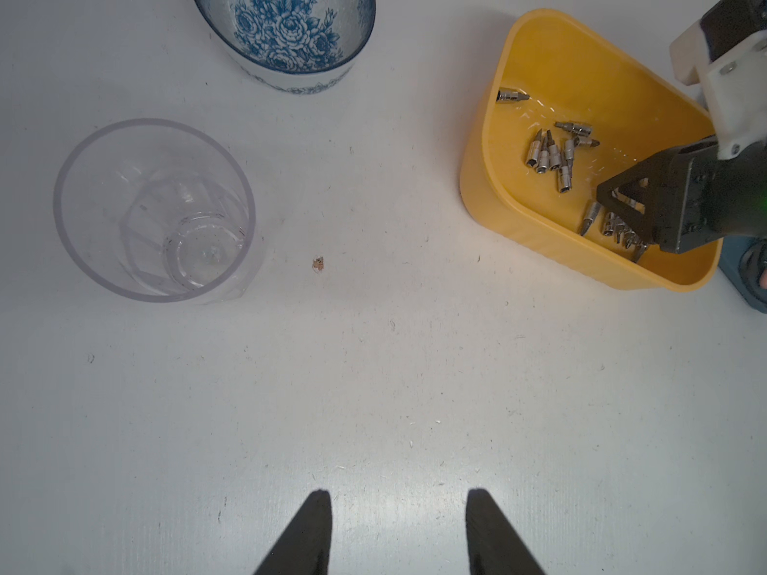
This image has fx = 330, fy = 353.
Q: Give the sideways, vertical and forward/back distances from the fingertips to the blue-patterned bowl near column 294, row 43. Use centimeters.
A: Left: 5.9 cm, up: 14.3 cm, forward: 25.3 cm.
